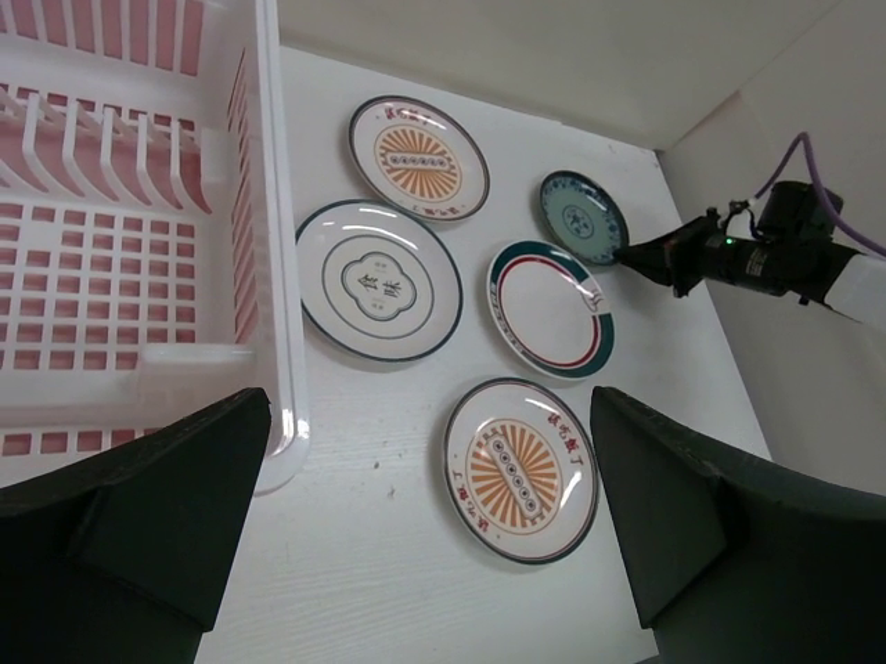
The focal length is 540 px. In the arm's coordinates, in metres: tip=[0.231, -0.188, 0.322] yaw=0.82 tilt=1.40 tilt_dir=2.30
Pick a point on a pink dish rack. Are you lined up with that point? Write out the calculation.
Pink dish rack: at (148, 275)
Going straight down, the gripper lands at: (250, 541)
Error right in the picture ≈ -0.112 m
Error up in the picture ≈ 0.191 m
Picture right, in the arm's axes = (cos(yaw), sin(yaw)) = (cos(0.82), sin(0.82)) = (0.682, 0.731)
Picture up, in the arm's axes = (-sin(yaw), cos(yaw)) = (-0.731, 0.682)
Move = error right * picture right + error up * picture up = -0.112 * (0.682, 0.731) + 0.191 * (-0.731, 0.682) = (-0.216, 0.048) m
Target = tip + move = (0.231, -0.188) + (-0.216, 0.048) = (0.015, -0.140) m
Distance to move = sqrt((-0.216)^2 + 0.048^2) = 0.221 m
Lined up (within 0.02 m)? 0.221 >= 0.02, so no
